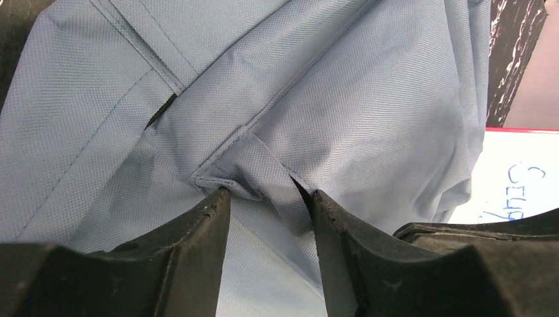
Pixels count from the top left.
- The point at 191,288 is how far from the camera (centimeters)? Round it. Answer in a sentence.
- The point at 191,288 has a depth from the camera of 8 cm.
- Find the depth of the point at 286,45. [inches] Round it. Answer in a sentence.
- The depth of the point at 286,45 is 6 in.
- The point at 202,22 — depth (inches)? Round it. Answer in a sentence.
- Relative to the camera, the point at 202,22 sits at a depth of 6 in.
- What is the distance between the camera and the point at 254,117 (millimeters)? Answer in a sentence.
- The estimated depth of the point at 254,117 from the camera is 157 mm.
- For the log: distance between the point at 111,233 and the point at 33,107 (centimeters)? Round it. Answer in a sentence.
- The point at 111,233 and the point at 33,107 sit about 7 cm from each other.
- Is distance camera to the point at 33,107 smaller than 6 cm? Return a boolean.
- false
